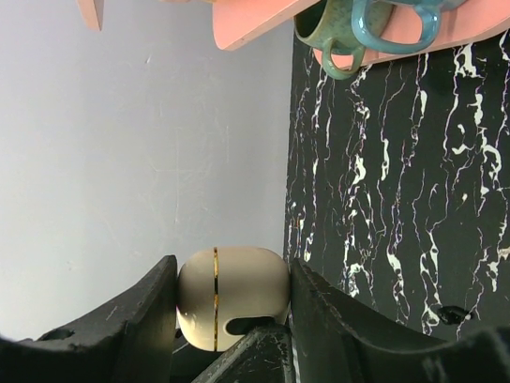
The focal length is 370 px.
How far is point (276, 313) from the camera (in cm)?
13.4
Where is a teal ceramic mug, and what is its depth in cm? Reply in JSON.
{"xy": [322, 26], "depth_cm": 39.9}
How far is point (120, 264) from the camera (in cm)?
70.8
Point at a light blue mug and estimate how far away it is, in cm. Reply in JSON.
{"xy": [428, 2], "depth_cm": 31.5}
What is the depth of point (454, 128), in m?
0.37
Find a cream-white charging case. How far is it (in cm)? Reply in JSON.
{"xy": [227, 283], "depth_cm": 12.9}
